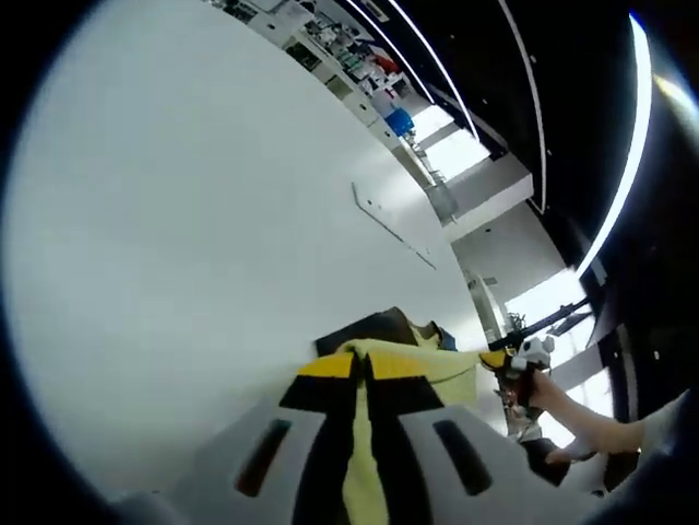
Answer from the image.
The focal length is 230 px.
### Depth of pixel x=528, y=235 from the viewer? [m]
Judging by eye, pixel x=528, y=235 is 4.120 m from the camera.

### farther from camera: pixel x=291, y=416 than pixel x=481, y=374? Reply YES or NO.
NO

### Say the depth of pixel x=268, y=363. [m]
Judging by eye, pixel x=268, y=363 is 0.112 m from the camera.

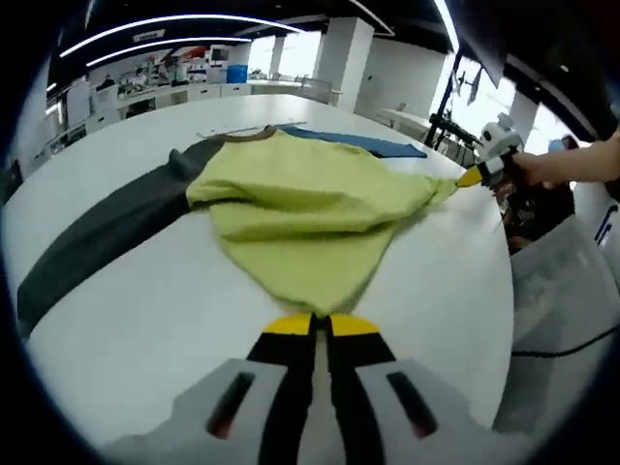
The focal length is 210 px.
### Depth of pixel x=459, y=368 from the viewer? [m]
Judging by eye, pixel x=459, y=368 is 0.104 m from the camera.

### farther from camera: pixel x=319, y=291 than pixel x=174, y=139? Reply YES or NO.
NO

### Say the depth of pixel x=454, y=328. [m]
Judging by eye, pixel x=454, y=328 is 0.133 m from the camera.

